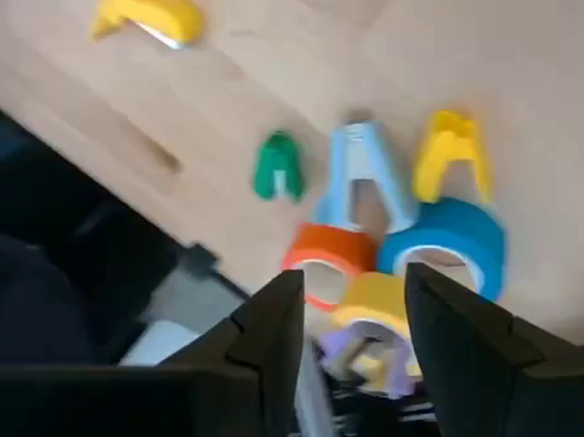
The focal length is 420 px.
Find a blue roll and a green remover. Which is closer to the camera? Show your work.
Blue roll: pixel (450, 243), depth ≈ 19.2 cm
Green remover: pixel (277, 166), depth ≈ 21.8 cm
Compare the depths: 19.2 < 21.8
Answer: blue roll
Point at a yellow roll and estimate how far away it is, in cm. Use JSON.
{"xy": [369, 302], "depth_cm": 21.4}
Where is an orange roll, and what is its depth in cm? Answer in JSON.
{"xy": [329, 248], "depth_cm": 23.7}
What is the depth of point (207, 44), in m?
0.20
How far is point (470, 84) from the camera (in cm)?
16.4
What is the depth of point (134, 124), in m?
0.27
